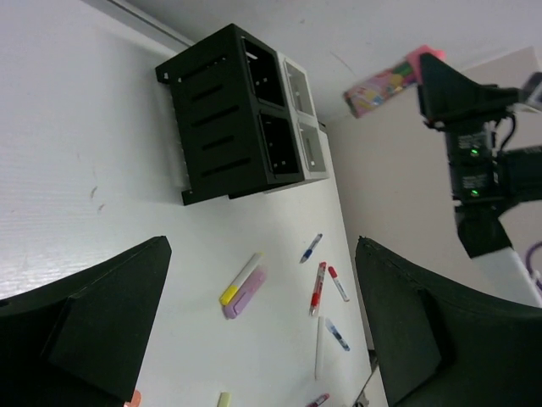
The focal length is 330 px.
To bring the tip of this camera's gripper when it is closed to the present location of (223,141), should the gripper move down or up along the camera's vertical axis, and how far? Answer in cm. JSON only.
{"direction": "up", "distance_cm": 9.3}

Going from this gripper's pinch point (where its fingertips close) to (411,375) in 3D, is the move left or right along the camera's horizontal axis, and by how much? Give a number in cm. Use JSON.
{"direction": "right", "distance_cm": 4.5}

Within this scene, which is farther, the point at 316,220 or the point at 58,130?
the point at 316,220

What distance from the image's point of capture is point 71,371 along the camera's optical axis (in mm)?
79

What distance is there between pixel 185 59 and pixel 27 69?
0.556ft

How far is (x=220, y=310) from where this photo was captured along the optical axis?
0.45 m

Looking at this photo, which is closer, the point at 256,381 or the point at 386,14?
the point at 256,381

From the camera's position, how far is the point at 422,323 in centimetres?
8.3

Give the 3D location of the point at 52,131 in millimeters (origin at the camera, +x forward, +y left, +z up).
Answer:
(307, 207, 67)

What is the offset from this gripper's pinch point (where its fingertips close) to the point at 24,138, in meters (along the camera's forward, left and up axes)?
(0.137, 0.211, 0.075)

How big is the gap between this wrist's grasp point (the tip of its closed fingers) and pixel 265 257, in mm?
435

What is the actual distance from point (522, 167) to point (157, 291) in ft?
1.58

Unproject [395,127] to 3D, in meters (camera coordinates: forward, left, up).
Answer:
(0.991, -0.365, 0.228)

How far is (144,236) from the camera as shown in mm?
372

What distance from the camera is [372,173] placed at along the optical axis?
1.03m

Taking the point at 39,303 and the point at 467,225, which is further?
the point at 467,225

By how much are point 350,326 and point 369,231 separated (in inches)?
12.11

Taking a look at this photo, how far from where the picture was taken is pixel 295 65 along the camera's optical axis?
516 mm

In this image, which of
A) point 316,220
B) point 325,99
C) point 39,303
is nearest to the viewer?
point 39,303

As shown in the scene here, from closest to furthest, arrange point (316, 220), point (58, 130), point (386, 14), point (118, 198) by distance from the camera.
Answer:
point (58, 130) → point (118, 198) → point (386, 14) → point (316, 220)

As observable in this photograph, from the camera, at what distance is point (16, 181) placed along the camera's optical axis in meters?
0.27

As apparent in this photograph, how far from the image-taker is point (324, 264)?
30.76 inches

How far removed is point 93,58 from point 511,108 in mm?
491

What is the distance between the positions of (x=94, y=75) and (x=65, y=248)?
19.0 centimetres

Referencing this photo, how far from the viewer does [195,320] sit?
41.0 centimetres

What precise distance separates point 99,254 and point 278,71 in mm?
322

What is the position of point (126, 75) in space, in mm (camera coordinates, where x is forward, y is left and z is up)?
(395, 177, 153)
